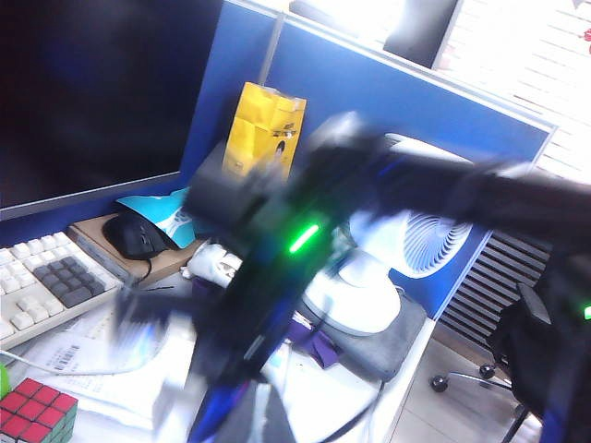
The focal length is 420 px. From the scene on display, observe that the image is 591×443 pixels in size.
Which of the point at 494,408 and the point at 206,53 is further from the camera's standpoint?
the point at 494,408

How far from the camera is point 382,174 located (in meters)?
0.306

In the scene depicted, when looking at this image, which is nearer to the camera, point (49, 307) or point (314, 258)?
point (314, 258)

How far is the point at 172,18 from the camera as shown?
49.2 cm

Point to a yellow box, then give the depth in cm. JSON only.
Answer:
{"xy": [263, 129], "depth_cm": 83.3}

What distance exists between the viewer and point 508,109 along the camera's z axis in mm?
757

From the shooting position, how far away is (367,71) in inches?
33.87

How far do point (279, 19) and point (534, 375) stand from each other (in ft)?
4.368

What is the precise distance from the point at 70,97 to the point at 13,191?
0.377ft

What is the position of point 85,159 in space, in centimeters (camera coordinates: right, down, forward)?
(-25.6, -7.4, 49.4)

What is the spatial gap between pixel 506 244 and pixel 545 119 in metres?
1.397

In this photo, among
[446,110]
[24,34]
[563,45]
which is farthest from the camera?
[563,45]

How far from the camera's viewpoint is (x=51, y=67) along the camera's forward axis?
0.398 meters

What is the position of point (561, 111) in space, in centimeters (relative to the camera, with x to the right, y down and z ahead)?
(109.0, -47.0, 177.6)

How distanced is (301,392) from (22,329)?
368 millimetres

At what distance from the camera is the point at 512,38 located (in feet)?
5.910

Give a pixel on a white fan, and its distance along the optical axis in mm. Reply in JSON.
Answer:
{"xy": [420, 240], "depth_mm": 633}

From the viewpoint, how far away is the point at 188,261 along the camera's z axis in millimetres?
751

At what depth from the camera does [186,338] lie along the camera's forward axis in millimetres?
611
